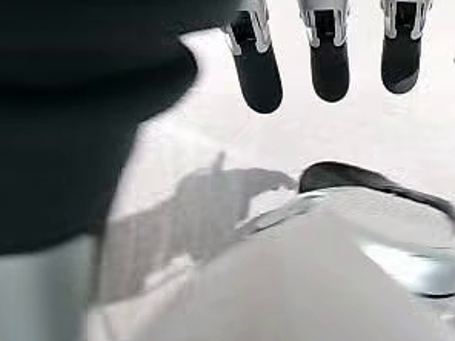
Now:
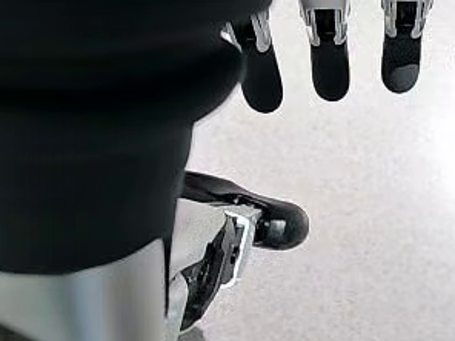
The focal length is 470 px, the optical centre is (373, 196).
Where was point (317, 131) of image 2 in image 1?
out of view
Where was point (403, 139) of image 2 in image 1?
out of view
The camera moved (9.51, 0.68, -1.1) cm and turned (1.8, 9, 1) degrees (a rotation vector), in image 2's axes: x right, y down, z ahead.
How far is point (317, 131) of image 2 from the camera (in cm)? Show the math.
Match in image 1: out of view, so can't triangulate
Depth ~ 57.3 cm
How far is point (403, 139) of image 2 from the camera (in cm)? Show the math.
Match in image 1: out of view, so can't triangulate
Depth ~ 57.6 cm
